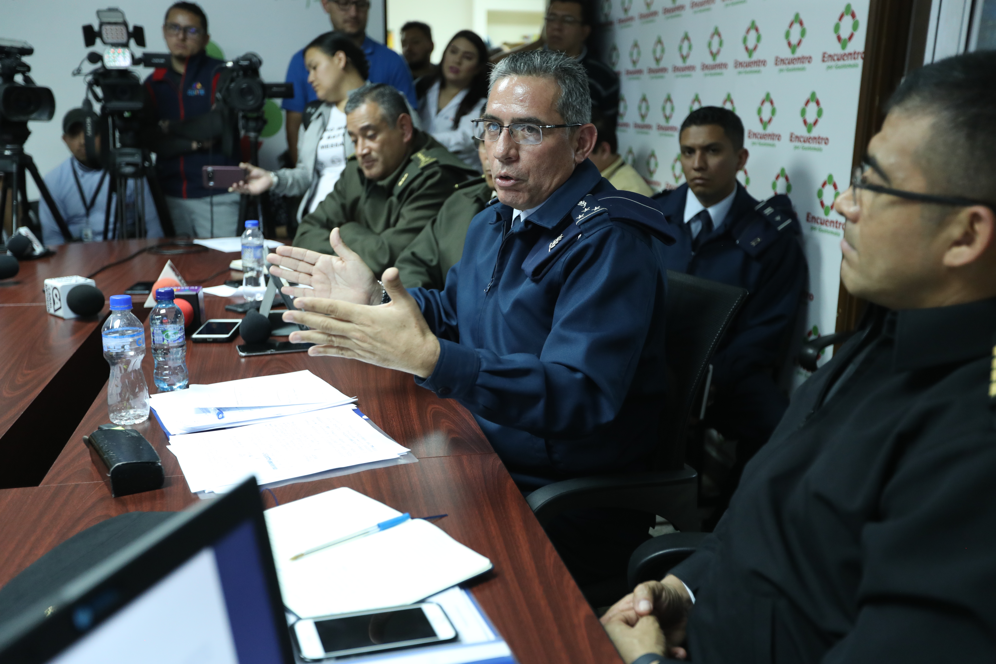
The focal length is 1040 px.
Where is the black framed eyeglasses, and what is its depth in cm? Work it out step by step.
Position in the image: (514, 130)
Edges: (474, 129), (581, 125)
Apparent size = √((581 − 474)² + (129 − 125)²) = 107 px
Real size ≈ 15.7 cm
Distance from the camera = focal length × real size / apparent size = 1040 × 15.7 / 107 = 152.6 cm
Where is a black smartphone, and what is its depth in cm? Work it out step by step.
Position in the image: (271, 348)
Edges: (236, 349), (314, 345)
Apparent size = √((314 − 236)² + (349 − 345)²) = 78 px
Real size ≈ 12.6 cm
Distance from the camera = focal length × real size / apparent size = 1040 × 12.6 / 78 = 168.0 cm
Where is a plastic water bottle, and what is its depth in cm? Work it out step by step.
Position in the image: (124, 363)
Edges: (120, 295), (130, 423)
Apparent size = √((130 − 120)² + (423 − 295)²) = 128 px
Real size ≈ 18.0 cm
Distance from the camera = focal length × real size / apparent size = 1040 × 18.0 / 128 = 146.2 cm
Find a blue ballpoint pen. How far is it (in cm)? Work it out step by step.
Position in the image: (359, 534)
Edges: (291, 557), (410, 516)
Apparent size = √((410 − 291)² + (557 − 516)²) = 126 px
Real size ≈ 13.5 cm
Distance from the camera = focal length × real size / apparent size = 1040 × 13.5 / 126 = 111.4 cm
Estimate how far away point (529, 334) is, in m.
1.48
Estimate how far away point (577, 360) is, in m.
1.34
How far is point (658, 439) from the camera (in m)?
1.50
